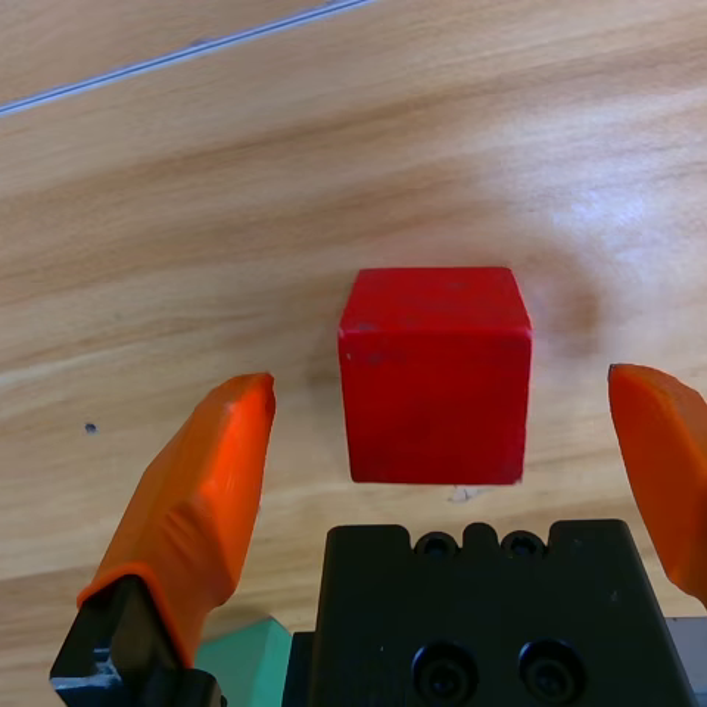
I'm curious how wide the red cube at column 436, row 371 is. Best guess: 0.039 m.
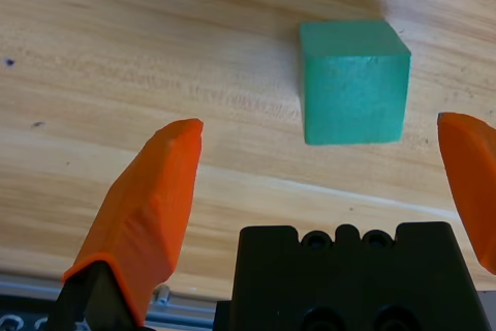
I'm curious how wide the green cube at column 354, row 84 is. Best guess: 0.041 m.
